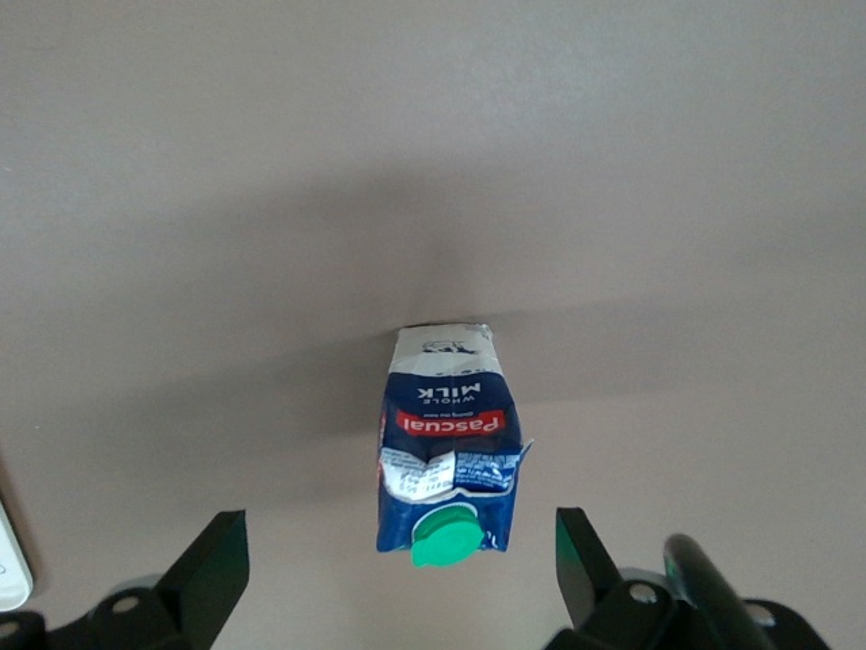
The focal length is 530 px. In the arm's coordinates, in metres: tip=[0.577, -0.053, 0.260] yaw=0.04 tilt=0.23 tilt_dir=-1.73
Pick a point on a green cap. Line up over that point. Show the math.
Green cap: at (449, 534)
Spot straight below the gripper: (434, 290)
Gap right in the image ~ 0.015 m
Gap up in the image ~ -0.060 m
Image right, in the arm's axes = (cos(yaw), sin(yaw)) = (cos(0.04), sin(0.04)) = (0.999, 0.040)
Image up, in the arm's axes = (-sin(yaw), cos(yaw)) = (-0.040, 0.999)
Move = gap right * image right + gap up * image up = 0.015 * (0.999, 0.040) + (-0.060) * (-0.040, 0.999) = (0.017, -0.059) m
Target = tip + move = (0.577, -0.053) + (0.017, -0.059) = (0.594, -0.112) m
Distance to move = sqrt(0.017**2 + (-0.059)**2) = 0.061 m
Lined up before the move (within 0.02 m)? 0.061 >= 0.02, so no
